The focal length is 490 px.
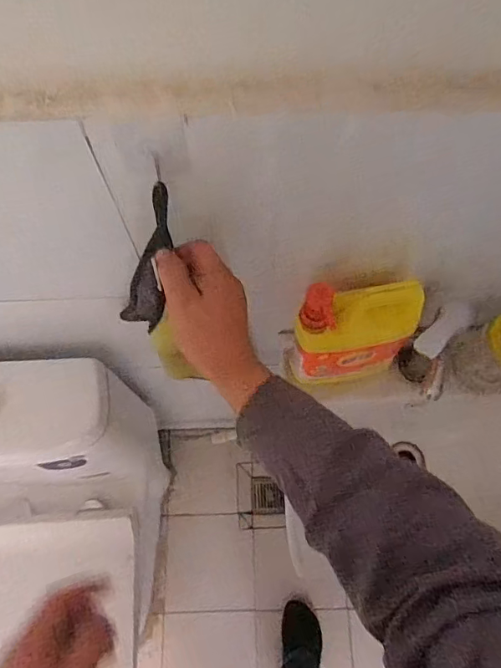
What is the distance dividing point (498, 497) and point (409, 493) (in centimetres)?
48.3

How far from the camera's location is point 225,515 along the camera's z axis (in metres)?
1.42

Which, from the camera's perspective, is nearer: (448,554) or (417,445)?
(448,554)

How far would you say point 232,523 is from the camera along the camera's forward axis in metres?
1.42

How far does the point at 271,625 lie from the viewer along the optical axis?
4.101 feet

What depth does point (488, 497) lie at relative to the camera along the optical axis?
75.4cm

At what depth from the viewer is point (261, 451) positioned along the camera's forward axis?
0.40m

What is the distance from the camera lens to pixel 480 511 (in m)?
0.77

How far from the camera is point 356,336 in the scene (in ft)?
1.90

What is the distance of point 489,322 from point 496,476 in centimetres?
26.6

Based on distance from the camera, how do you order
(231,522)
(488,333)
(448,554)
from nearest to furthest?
1. (448,554)
2. (488,333)
3. (231,522)

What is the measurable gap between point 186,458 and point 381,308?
99.5 cm

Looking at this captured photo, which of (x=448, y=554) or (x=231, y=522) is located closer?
(x=448, y=554)

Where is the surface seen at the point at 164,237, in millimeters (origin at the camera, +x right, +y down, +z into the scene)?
(-78, -87, 444)

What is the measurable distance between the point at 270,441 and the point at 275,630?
1.09 m

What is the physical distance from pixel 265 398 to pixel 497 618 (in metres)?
0.22

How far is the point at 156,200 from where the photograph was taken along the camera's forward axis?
432mm

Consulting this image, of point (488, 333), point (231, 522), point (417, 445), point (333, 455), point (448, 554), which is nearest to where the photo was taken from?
point (448, 554)

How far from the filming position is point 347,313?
55.8cm

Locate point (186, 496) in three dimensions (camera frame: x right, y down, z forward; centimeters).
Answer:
(-19.0, 48.2, 143.0)

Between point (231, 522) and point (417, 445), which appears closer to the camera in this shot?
point (417, 445)

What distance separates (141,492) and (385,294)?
0.73 meters

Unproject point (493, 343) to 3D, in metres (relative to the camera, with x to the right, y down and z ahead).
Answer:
(0.317, 0.012, 0.633)
